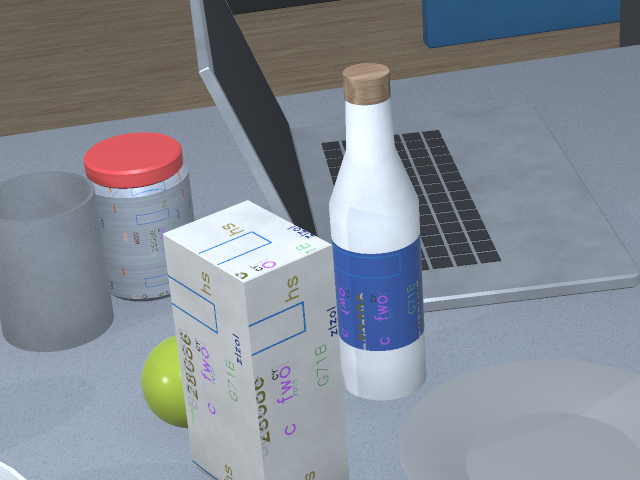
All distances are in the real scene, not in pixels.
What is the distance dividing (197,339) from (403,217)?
16.3cm

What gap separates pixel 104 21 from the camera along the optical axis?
3.916m

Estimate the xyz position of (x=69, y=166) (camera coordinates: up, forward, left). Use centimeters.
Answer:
(7.0, 144.1, 23.7)

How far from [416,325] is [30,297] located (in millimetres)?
291

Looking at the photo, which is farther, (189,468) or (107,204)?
(107,204)

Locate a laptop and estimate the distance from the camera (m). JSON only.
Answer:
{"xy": [459, 170], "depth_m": 1.345}

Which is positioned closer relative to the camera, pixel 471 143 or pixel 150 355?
pixel 150 355

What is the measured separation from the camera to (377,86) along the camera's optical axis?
0.963 m

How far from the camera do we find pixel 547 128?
1.413 meters

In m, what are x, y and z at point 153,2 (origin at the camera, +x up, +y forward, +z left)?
(0.628, 4.025, 0.440)

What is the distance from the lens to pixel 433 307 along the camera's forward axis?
115.1 cm

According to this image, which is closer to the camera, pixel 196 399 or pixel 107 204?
pixel 196 399

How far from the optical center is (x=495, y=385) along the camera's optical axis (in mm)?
1033

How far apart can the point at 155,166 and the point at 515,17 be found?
2.546 metres

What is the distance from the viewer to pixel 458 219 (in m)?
1.261

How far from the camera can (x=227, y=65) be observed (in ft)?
3.791

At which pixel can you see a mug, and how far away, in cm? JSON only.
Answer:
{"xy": [52, 263], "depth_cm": 110.9}

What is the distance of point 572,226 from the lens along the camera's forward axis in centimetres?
123.6

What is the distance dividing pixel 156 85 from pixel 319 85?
14.96 inches
